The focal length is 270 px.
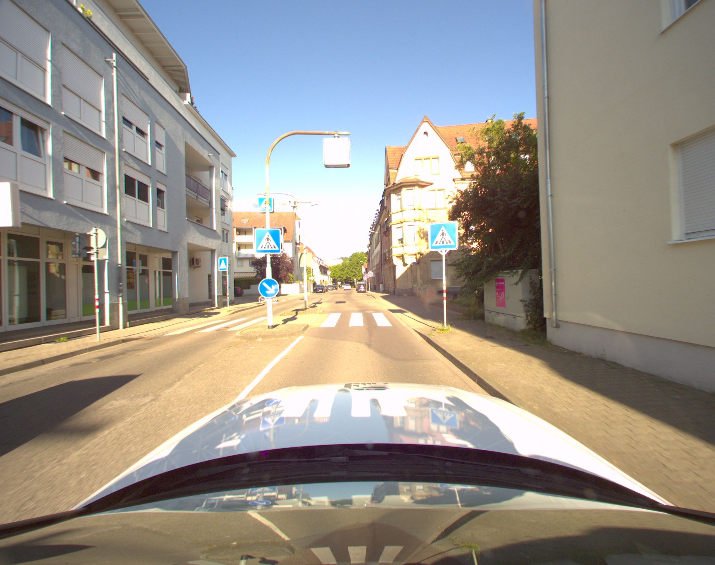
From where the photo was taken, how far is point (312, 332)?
27.4ft

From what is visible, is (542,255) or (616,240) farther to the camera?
(542,255)

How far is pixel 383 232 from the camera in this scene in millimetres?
39553

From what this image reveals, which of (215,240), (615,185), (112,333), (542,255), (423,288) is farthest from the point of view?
(423,288)

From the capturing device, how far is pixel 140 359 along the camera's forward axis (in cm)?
608

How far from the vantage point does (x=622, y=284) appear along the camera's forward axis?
420 cm

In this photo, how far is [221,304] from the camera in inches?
720

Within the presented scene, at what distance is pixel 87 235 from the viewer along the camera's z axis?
29.6 feet

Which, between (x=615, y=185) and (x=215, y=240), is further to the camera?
(x=215, y=240)

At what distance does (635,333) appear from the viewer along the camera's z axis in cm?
404

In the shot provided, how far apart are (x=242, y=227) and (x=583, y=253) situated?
161 feet

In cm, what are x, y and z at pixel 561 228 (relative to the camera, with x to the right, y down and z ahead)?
(401, -105, 540)

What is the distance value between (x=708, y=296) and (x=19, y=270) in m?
16.4

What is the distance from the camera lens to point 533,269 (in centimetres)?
694

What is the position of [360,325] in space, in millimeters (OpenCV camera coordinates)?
(-86, 1566, 9511)

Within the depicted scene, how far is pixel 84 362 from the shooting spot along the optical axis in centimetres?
632

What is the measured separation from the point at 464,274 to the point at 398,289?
55.4 feet

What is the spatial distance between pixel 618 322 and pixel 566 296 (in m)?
1.08

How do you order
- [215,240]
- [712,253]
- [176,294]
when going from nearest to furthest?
[712,253] < [176,294] < [215,240]

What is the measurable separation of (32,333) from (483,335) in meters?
13.4

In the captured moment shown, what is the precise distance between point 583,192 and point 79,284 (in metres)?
15.9

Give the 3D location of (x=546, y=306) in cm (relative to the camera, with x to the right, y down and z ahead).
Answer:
(404, 55, 588)

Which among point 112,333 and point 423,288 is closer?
point 112,333
